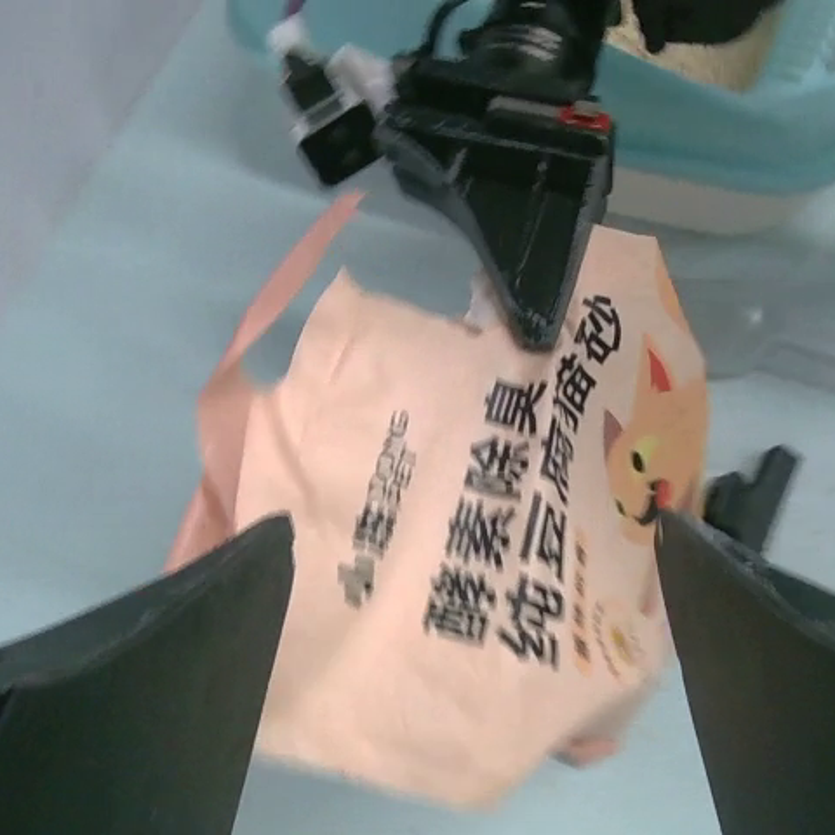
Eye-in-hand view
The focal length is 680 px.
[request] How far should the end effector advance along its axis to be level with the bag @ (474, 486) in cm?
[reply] ~6.6 cm.
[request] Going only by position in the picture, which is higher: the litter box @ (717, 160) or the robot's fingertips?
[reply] The litter box @ (717, 160).
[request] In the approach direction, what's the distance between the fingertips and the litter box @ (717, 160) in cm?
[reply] ~29.5 cm.
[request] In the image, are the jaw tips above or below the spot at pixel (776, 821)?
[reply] Above.
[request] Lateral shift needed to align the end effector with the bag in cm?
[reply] Left: 0.4 cm.
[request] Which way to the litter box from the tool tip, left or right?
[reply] Right.
